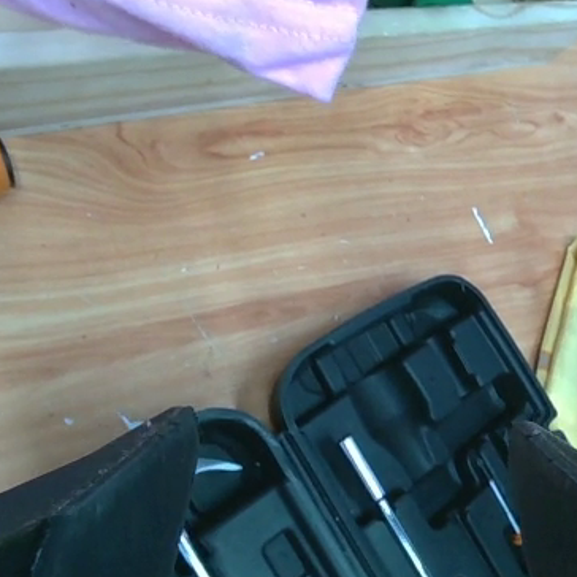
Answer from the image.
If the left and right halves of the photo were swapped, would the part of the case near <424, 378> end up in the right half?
no
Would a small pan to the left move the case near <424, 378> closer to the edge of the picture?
yes
